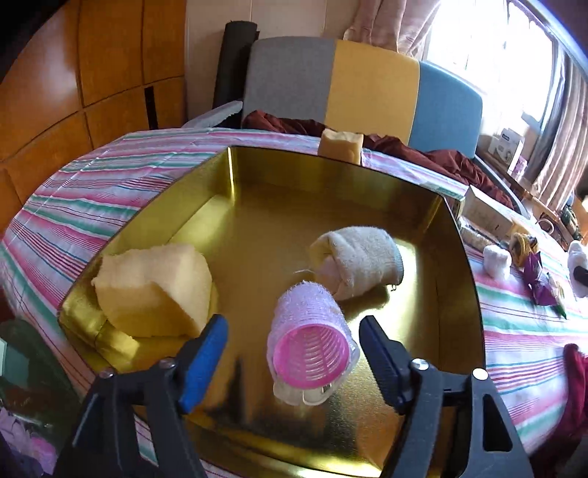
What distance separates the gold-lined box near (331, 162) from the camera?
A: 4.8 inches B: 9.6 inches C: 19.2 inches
B: 9.6 inches

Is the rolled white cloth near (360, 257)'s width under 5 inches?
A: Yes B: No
A: Yes

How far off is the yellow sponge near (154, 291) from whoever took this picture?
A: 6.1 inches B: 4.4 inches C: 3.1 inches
B: 4.4 inches

